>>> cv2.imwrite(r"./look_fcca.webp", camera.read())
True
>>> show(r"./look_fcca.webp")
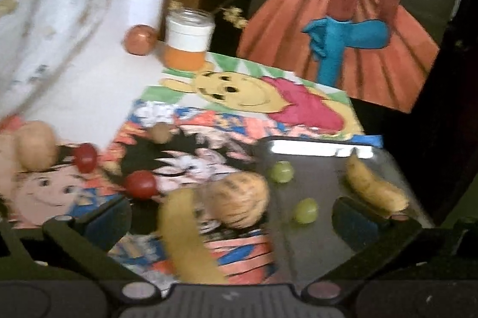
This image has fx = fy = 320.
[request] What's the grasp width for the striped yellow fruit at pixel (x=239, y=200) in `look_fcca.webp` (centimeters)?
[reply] 5.7 centimetres
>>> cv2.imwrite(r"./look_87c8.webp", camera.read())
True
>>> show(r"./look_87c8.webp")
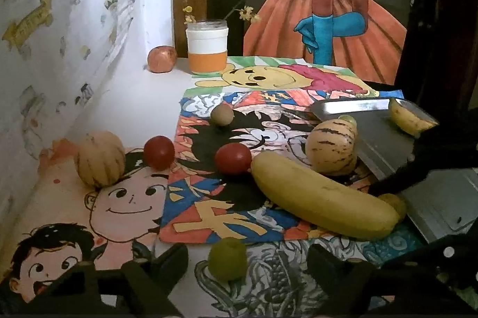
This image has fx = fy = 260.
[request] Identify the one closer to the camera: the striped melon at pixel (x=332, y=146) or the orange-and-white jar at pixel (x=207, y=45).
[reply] The striped melon
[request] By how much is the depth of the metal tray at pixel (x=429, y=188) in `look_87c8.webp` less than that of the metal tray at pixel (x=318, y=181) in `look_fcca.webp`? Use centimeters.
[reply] 15.3 centimetres
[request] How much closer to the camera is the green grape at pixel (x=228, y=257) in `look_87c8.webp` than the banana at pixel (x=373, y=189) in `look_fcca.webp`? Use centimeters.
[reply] 20.4 centimetres
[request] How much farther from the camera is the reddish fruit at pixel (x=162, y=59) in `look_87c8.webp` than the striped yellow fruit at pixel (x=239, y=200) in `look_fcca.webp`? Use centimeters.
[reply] 19.8 centimetres
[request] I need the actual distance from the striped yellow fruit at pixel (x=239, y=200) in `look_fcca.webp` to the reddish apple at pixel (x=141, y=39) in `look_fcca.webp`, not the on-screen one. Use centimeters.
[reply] 43.3 centimetres
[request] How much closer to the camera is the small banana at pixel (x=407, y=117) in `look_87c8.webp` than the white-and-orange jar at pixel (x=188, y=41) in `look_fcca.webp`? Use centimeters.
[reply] 25.2 centimetres
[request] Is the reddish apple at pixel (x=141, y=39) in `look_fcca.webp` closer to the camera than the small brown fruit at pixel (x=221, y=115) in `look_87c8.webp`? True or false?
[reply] False
